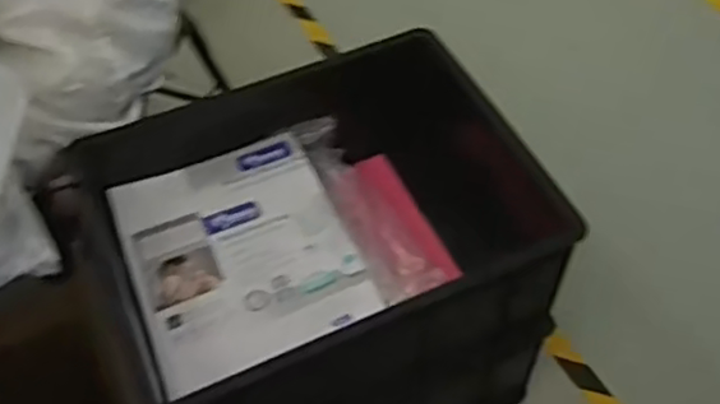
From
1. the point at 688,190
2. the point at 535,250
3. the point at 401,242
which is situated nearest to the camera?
the point at 535,250

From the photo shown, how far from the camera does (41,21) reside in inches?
37.58

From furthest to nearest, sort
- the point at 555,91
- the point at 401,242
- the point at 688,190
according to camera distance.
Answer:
1. the point at 555,91
2. the point at 688,190
3. the point at 401,242

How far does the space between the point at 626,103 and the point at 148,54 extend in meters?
1.45

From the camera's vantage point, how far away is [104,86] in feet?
3.30

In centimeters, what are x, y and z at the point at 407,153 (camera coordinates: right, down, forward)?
(8.0, -8.1, 133.1)

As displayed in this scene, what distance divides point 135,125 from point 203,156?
102 millimetres

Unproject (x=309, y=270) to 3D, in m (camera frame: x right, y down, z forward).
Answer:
(-0.062, 0.085, 0.984)

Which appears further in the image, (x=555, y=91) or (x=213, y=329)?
(x=555, y=91)

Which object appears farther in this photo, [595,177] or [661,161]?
[595,177]

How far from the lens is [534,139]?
243.5 cm

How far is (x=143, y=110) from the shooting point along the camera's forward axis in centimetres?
108.7

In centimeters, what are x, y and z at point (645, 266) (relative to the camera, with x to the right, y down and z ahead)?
(80.5, 18.4, 223.2)

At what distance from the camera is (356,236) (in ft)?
3.48

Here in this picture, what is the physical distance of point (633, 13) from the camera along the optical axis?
2004 mm

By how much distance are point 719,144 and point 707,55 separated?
230 mm

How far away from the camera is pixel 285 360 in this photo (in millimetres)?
877

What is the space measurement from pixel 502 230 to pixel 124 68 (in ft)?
2.00

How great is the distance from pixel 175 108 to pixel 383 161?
353 millimetres

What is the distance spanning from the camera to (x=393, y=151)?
4.393ft

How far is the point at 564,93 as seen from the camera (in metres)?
2.26

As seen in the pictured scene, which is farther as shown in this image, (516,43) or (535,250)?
(516,43)
